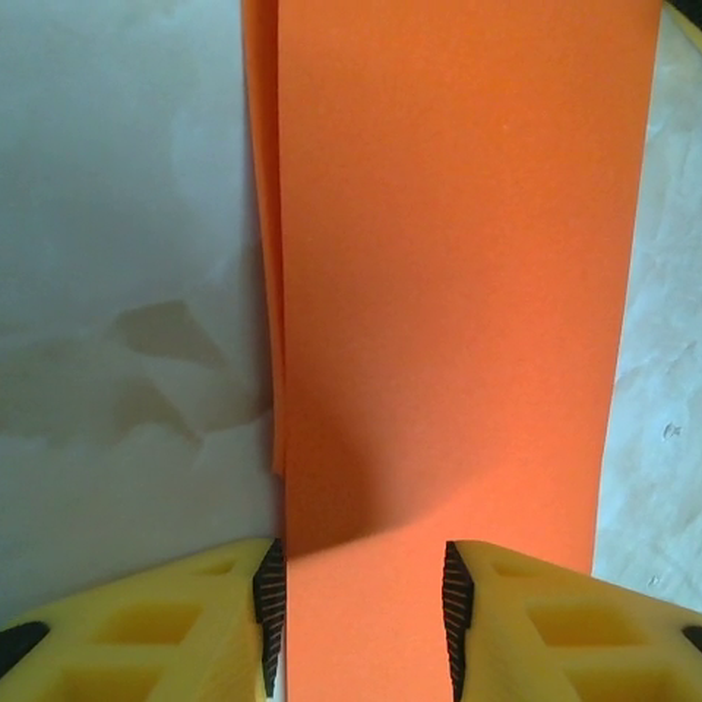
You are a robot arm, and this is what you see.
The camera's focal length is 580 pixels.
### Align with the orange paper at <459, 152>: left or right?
right

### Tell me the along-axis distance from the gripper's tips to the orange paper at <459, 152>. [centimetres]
3.2 centimetres

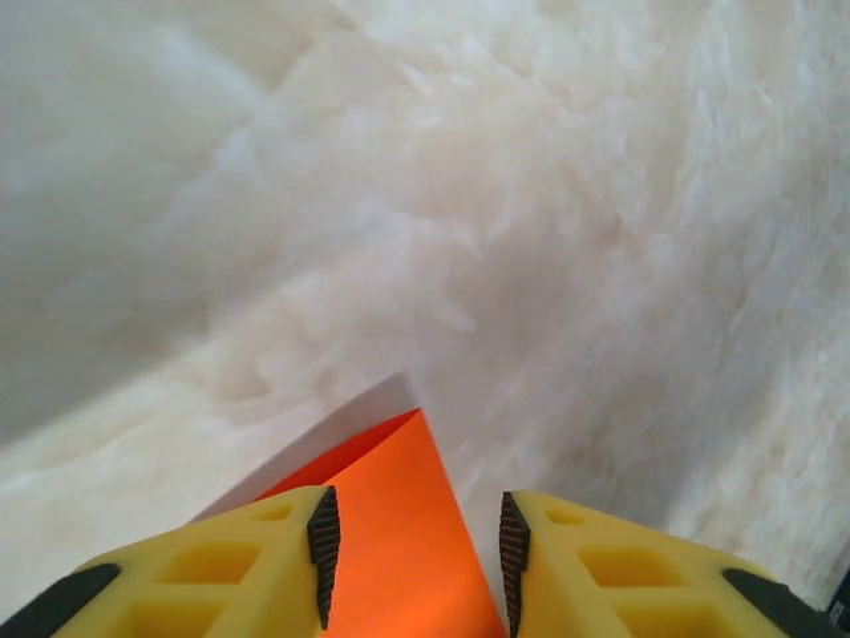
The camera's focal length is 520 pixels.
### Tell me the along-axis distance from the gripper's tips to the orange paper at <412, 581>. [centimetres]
4.0 centimetres

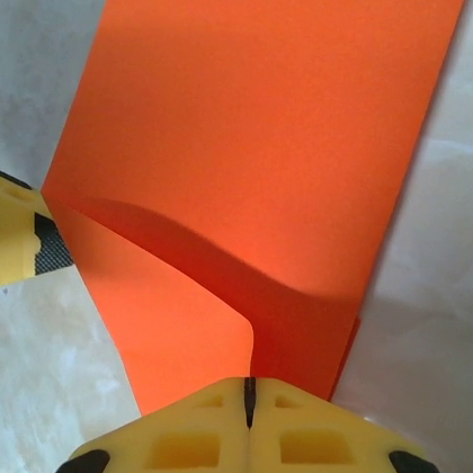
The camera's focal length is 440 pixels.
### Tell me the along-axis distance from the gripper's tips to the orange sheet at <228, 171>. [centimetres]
5.8 centimetres

